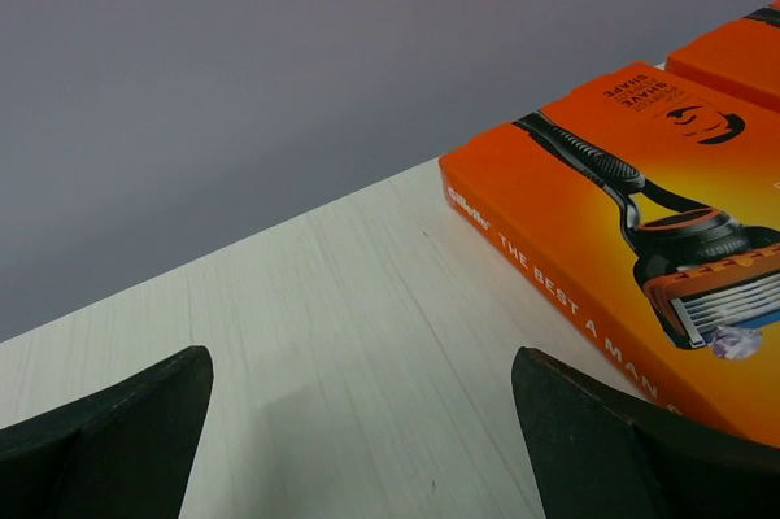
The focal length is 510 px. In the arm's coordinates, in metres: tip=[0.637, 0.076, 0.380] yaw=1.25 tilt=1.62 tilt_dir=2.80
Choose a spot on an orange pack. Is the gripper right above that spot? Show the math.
Orange pack: pixel (628, 196)
Spot straight below the gripper: (376, 396)
Gap right in the picture ≈ 0.091 m
Gap up in the picture ≈ 0.043 m
Picture right, in the arm's axes = (cos(yaw), sin(yaw)) = (cos(1.25), sin(1.25)) = (0.315, 0.949)
Picture up, in the arm's axes = (-sin(yaw), cos(yaw)) = (-0.949, 0.315)
Move = gap right * picture right + gap up * picture up = 0.091 * (0.315, 0.949) + 0.043 * (-0.949, 0.315) = (-0.012, 0.100) m
Goal = tip + move = (0.637, 0.076) + (-0.012, 0.100) = (0.625, 0.176) m
Distance to move = sqrt((-0.012)^2 + 0.100^2) = 0.101 m
Lined up (within 0.02 m)? 0.101 >= 0.02, so no
